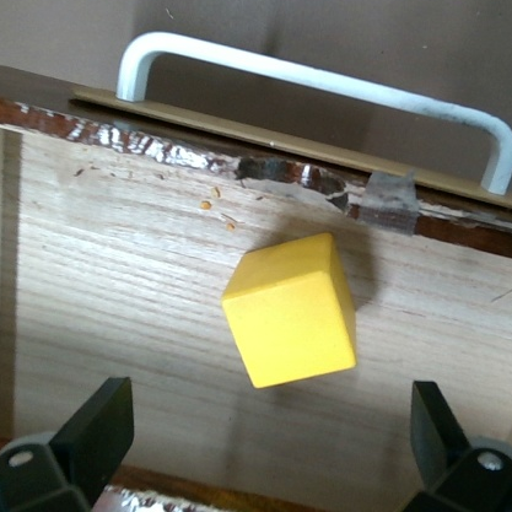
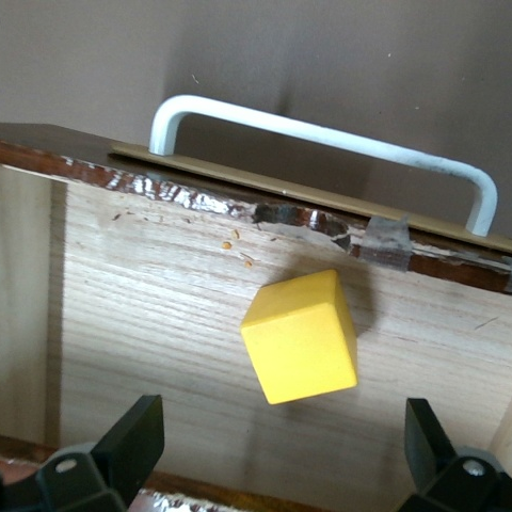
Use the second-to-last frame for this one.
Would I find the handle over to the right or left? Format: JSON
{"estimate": "left"}
